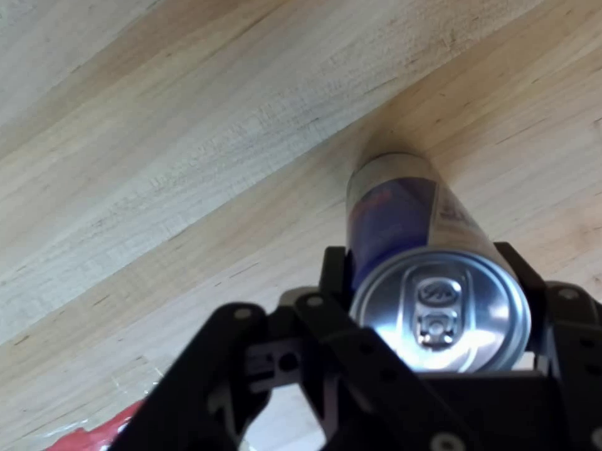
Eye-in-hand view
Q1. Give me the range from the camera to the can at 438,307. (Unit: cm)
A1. about 13.0 centimetres

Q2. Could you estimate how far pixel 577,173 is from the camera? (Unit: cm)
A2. about 22.8 centimetres

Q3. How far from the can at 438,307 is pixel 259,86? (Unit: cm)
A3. about 14.9 centimetres

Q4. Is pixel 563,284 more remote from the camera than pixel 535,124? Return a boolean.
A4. false

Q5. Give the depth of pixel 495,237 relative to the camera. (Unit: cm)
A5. about 24.4 centimetres

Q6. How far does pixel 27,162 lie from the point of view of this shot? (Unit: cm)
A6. about 25.9 centimetres

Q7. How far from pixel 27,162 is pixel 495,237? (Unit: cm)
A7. about 25.6 centimetres

